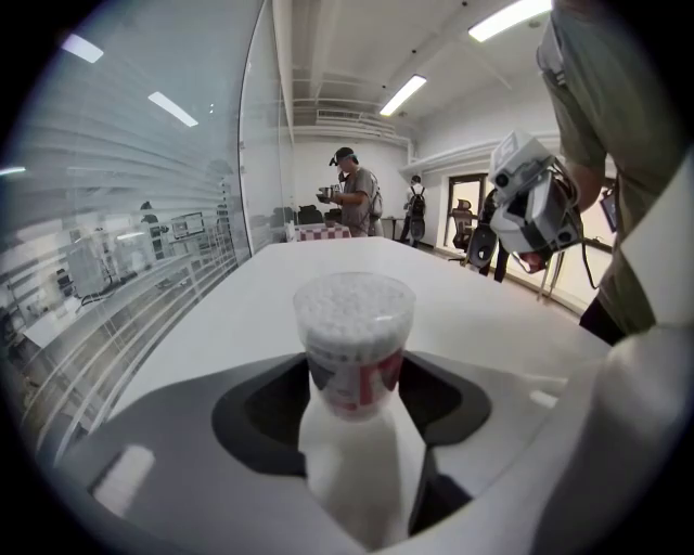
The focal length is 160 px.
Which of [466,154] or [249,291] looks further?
[466,154]

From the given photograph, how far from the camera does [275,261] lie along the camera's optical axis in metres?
0.457

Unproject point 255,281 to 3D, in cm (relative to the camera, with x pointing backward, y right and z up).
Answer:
(-32.3, -19.9, -1.3)

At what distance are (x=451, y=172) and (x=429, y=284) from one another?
3.869m

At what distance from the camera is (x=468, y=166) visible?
234.5 centimetres

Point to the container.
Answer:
(352, 348)

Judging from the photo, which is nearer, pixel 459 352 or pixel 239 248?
pixel 459 352

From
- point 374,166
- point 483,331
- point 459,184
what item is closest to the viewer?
point 483,331

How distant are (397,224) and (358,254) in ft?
12.706

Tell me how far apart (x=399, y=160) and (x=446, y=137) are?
1.324 metres

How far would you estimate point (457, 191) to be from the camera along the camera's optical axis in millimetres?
2962

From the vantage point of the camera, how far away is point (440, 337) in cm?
16.2

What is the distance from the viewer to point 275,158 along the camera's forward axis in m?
1.170

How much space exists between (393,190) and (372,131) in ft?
4.743

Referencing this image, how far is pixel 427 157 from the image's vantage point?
2.661 metres

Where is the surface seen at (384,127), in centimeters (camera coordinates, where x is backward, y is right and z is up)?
(-283.0, 79.0, 327.0)

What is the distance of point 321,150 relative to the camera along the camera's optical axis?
10.099 feet

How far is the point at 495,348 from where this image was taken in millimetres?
133
